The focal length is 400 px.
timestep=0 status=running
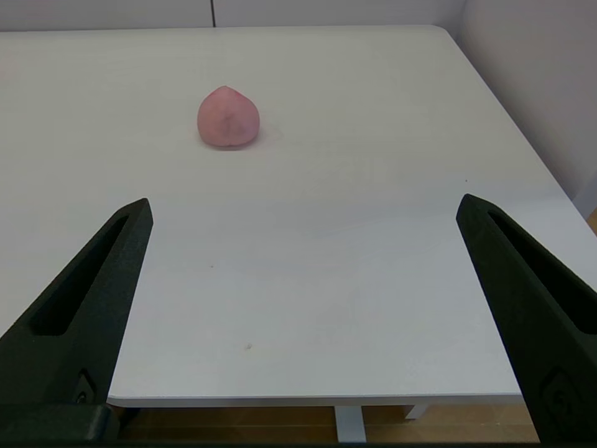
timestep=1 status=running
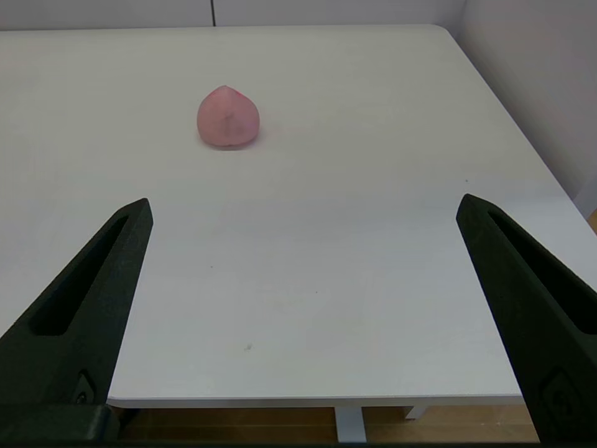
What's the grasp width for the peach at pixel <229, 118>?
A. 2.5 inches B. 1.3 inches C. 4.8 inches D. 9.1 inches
A

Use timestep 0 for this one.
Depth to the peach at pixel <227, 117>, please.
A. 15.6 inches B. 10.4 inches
A

